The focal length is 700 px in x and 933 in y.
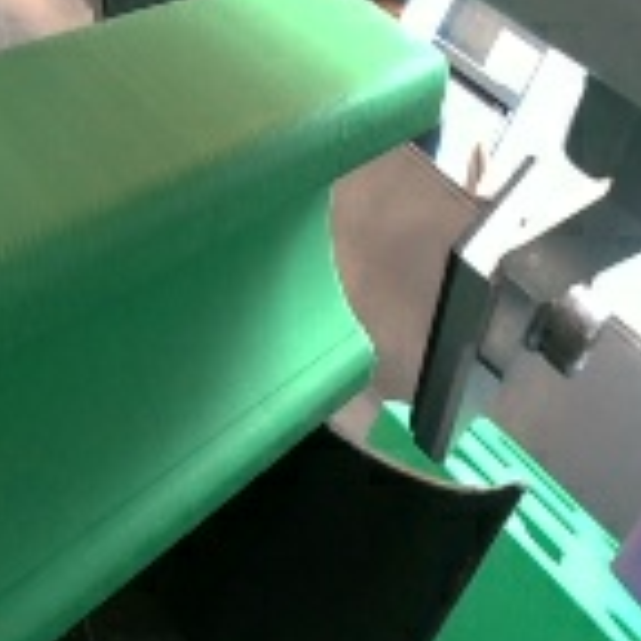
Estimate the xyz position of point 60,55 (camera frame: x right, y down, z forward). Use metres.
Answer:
(-0.036, -0.028, 0.095)

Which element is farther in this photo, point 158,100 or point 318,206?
point 318,206

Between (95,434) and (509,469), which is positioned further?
(509,469)

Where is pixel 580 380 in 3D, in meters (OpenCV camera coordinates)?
(0.196, 0.035, 0.548)

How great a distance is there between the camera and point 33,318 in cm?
7.2

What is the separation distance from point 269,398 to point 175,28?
0.054m

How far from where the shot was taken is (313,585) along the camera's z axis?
0.144 meters

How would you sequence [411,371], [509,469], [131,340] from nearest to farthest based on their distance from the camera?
[131,340]
[509,469]
[411,371]

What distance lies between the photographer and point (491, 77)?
271.5cm

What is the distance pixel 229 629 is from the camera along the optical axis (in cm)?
15.1

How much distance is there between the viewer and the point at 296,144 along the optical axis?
0.096 m

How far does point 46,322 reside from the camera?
0.074m

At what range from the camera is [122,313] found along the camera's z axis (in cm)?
10.4

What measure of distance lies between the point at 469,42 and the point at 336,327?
9.796ft

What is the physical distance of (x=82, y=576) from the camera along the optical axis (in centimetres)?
10.5

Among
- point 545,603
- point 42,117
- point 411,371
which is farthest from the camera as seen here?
point 411,371

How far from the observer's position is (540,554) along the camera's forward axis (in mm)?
249

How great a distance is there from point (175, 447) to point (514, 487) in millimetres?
63

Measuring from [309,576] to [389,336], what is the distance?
45.1cm

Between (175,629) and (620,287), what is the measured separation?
2009 mm

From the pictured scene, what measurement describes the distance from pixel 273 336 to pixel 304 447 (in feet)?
0.080

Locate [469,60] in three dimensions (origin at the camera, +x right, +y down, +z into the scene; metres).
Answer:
(0.559, -0.739, 2.756)

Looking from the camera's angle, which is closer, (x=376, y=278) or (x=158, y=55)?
(x=158, y=55)
